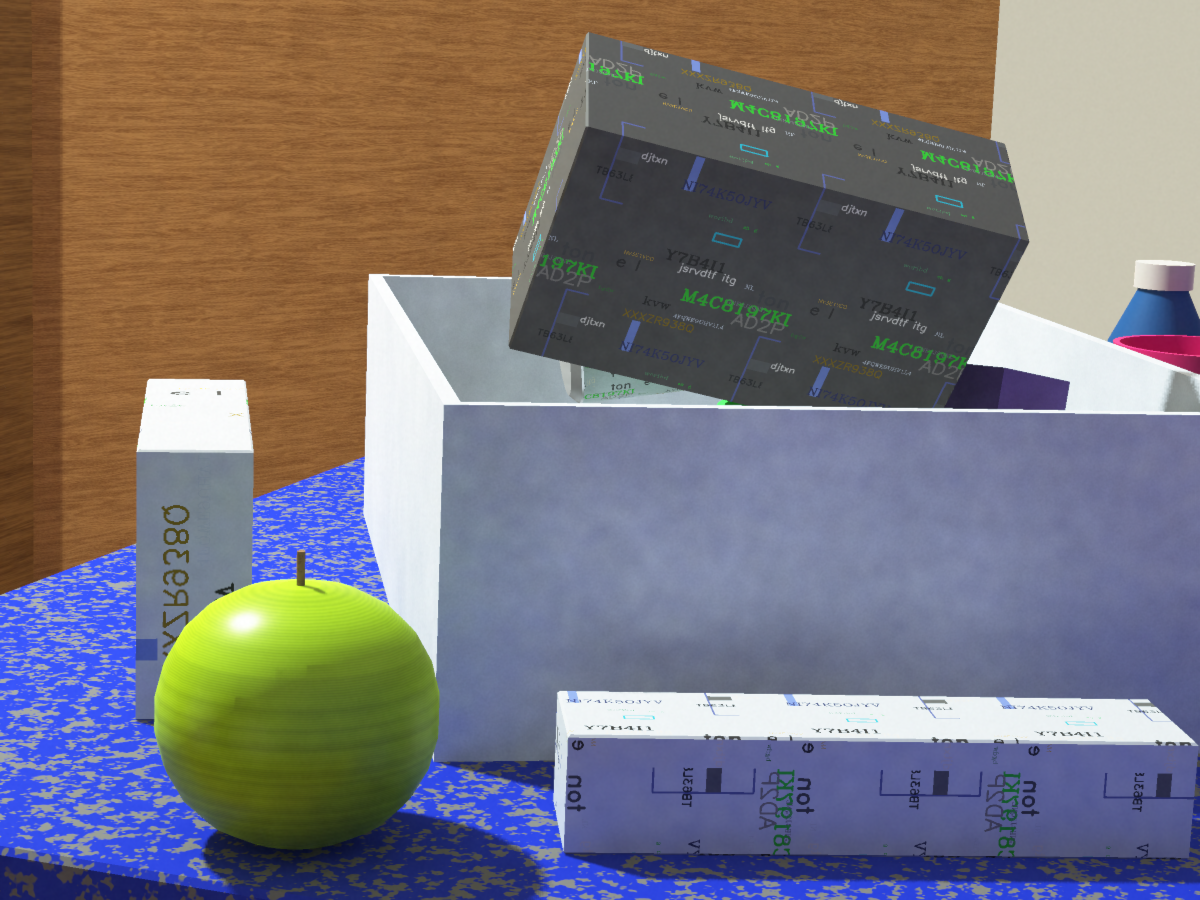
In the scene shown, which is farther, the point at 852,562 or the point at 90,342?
the point at 90,342

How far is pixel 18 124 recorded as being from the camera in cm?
397.0

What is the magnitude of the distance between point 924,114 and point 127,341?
2487mm

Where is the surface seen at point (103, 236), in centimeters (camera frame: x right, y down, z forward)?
(-94.2, -40.5, 439.9)

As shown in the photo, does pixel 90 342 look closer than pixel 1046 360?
No

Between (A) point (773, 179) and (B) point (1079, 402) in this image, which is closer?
(A) point (773, 179)

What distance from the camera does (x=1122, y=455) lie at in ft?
2.583

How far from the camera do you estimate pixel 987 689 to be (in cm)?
79.5

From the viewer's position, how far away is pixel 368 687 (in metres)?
0.653

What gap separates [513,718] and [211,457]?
0.446 ft

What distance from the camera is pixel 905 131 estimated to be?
0.888 metres

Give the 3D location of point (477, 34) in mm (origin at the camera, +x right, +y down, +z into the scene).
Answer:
(-263, -891, 4973)

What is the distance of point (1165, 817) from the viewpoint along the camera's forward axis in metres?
0.699

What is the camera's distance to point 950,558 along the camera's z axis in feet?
2.573

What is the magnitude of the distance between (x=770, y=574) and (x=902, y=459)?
0.059 m

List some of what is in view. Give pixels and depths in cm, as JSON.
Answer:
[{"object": "box", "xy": [871, 776], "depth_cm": 68.9}]

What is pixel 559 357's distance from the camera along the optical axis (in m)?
0.889

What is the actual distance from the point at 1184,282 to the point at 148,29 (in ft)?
11.458
